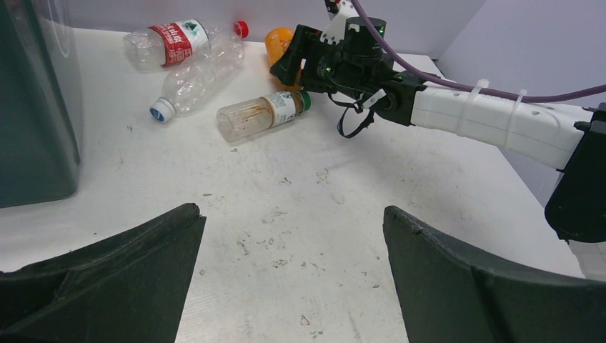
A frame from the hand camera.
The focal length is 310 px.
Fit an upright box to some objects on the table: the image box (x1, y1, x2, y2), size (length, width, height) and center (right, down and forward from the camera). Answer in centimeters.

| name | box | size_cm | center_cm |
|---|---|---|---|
| clear plastic bottle | [150, 32, 244, 123] | [23.7, 6.5, 4.2] | [-17.5, -16.1, 52.8] |

